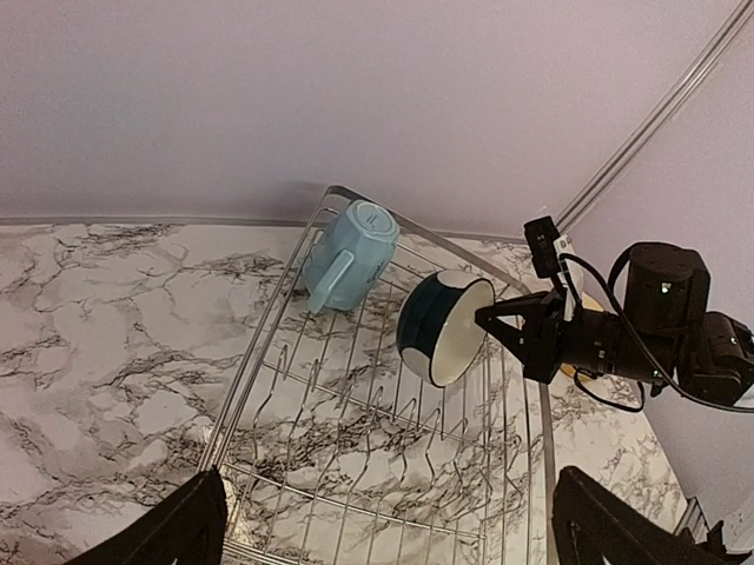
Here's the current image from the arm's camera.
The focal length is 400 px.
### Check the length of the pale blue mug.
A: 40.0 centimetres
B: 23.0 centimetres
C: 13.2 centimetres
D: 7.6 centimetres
C

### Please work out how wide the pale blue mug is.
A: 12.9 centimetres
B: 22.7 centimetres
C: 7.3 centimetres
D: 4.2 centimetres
C

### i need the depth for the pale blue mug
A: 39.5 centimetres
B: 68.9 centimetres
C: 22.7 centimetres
A

